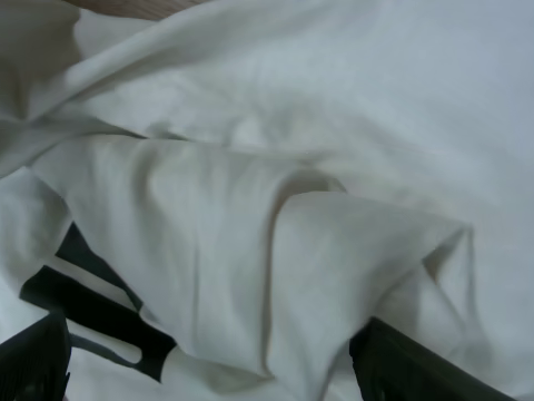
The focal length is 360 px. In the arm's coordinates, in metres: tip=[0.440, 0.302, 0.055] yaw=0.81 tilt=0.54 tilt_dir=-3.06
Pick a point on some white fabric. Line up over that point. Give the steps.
White fabric: at (411, 95)
Going straight down, the gripper lands at: (240, 309)
Offset right in the image ≈ 0.046 m
Offset up in the image ≈ 0.069 m
Image right, in the arm's axes = (cos(yaw), sin(yaw)) = (cos(0.81), sin(0.81)) = (0.689, 0.724)
Image up, in the arm's axes = (-sin(yaw), cos(yaw)) = (-0.724, 0.689)
Move = offset right * image right + offset up * image up = 0.046 * (0.689, 0.724) + 0.069 * (-0.724, 0.689) = (-0.018, 0.081) m
Target = tip + move = (0.440, 0.302) + (-0.018, 0.081) = (0.422, 0.383) m
Length of the move = sqrt((-0.018)^2 + 0.081^2) = 0.083 m
Lined up already (within 0.02 m)? 0.083 >= 0.02, so no
